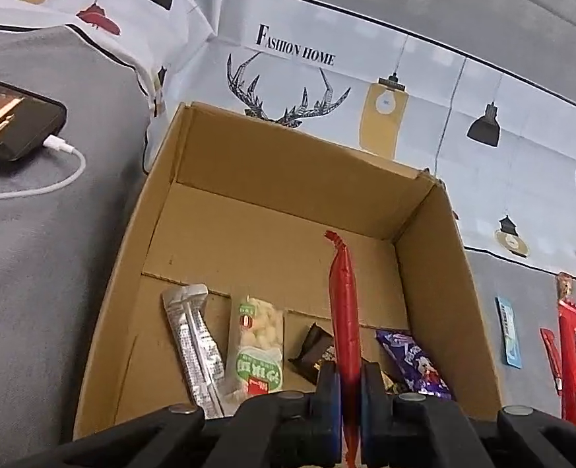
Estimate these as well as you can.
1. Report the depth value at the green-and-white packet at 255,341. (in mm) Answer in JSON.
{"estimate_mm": 392}
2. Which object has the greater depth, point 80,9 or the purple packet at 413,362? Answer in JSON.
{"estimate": "point 80,9"}
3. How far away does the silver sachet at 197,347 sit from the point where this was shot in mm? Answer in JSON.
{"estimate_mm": 390}
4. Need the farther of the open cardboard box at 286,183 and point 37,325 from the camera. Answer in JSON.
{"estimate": "open cardboard box at 286,183"}
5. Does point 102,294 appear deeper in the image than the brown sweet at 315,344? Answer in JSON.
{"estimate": false}
